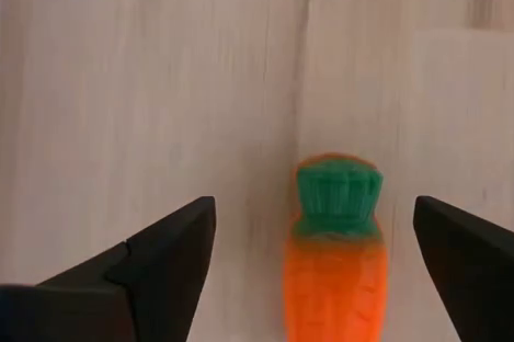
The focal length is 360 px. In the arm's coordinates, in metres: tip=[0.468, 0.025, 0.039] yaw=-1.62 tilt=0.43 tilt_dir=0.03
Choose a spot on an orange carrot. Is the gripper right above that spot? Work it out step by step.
Orange carrot: pixel (335, 268)
Spot straight below the gripper: (317, 205)
Offset right in the picture ≈ 0.006 m
Offset up in the picture ≈ -0.021 m
Picture right, in the arm's axes = (cos(yaw), sin(yaw)) = (cos(-1.62), sin(-1.62)) = (-0.049, -0.999)
Picture up, in the arm's axes = (-sin(yaw), cos(yaw)) = (0.999, -0.049)
Move = offset right × picture right + offset up × picture up = 0.006 × (-0.049, -0.999) + (-0.021) × (0.999, -0.049) = (-0.021, -0.005) m
New position = tip + move = (0.468, 0.025) + (-0.021, -0.005) = (0.447, 0.020) m
Distance to move = √((-0.021)² + (-0.005)²) = 0.022 m
Lined up (within 0.02 m)? 0.022 ≥ 0.02, so no
